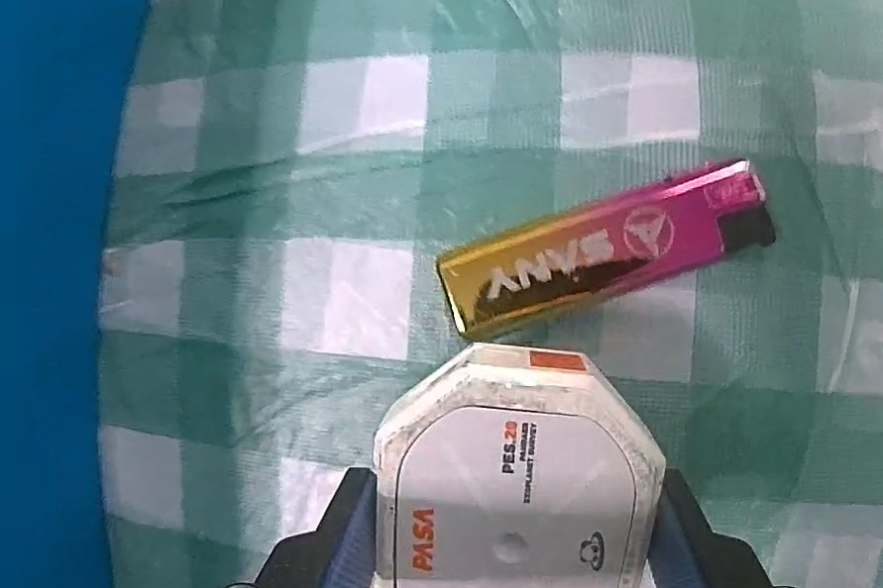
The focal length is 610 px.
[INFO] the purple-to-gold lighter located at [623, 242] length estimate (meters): 0.078
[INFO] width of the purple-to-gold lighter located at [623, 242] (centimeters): 2.2
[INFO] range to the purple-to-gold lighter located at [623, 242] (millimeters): 136
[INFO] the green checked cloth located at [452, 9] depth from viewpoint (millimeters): 149
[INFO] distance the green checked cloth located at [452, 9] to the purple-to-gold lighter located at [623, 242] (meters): 0.080
